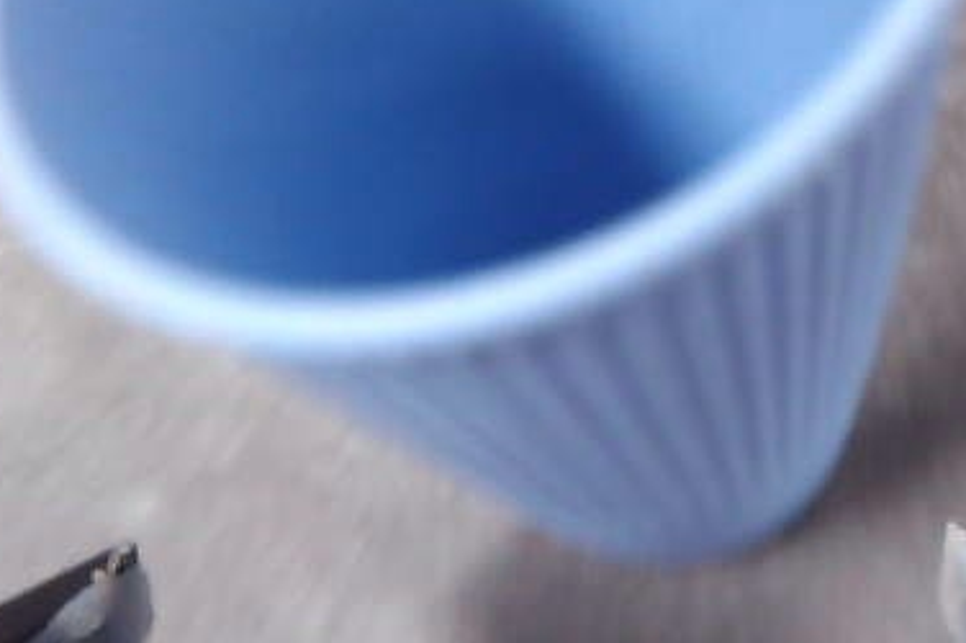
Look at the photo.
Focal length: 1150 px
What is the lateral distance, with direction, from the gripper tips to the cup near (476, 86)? left 11 mm
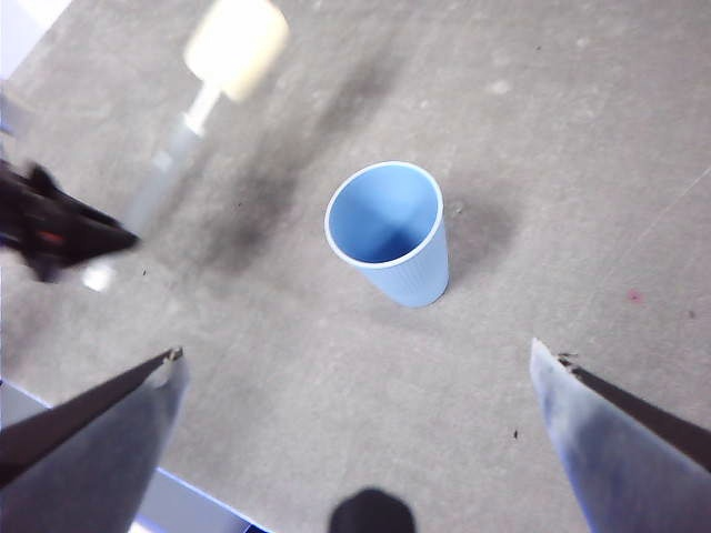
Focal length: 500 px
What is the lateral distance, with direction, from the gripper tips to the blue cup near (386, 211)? right 18 mm
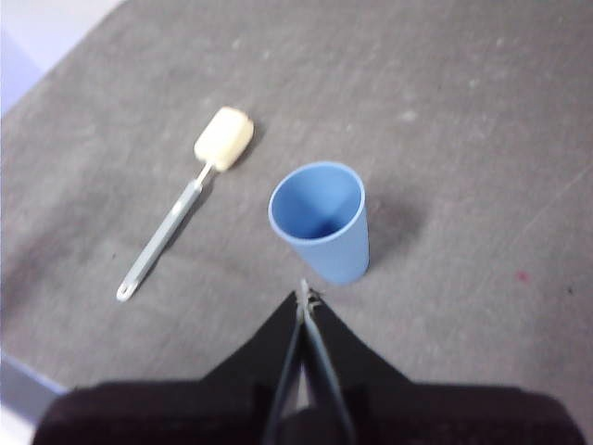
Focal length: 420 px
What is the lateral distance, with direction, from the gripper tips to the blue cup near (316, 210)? right 13 mm
